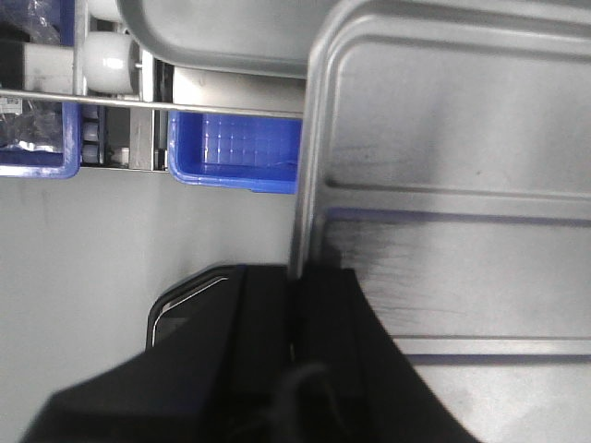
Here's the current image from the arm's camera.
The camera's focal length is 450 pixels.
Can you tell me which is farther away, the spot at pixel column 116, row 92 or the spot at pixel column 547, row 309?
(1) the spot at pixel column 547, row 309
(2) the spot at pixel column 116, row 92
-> 2
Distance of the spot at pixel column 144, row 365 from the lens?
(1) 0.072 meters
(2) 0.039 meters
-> 1
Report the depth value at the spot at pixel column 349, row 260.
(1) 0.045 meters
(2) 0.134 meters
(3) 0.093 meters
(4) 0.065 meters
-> 2
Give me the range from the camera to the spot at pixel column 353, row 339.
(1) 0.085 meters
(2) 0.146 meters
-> 1
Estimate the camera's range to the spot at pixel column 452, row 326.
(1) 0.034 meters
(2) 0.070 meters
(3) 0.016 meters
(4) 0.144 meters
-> 4
